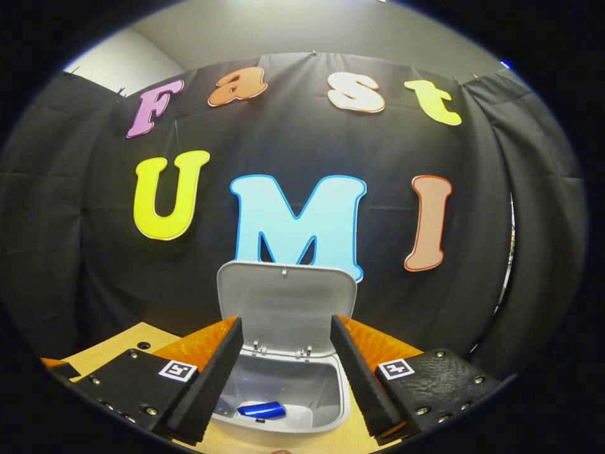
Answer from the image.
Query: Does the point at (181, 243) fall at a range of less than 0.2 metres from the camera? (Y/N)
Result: N
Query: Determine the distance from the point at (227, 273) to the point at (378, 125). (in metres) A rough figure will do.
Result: approximately 0.55 metres
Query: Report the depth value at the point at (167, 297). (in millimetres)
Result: approximately 515 millimetres
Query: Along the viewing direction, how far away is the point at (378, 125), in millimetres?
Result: approximately 464 millimetres
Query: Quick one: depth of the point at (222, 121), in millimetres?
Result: approximately 492 millimetres
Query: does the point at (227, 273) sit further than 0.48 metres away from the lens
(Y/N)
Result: N
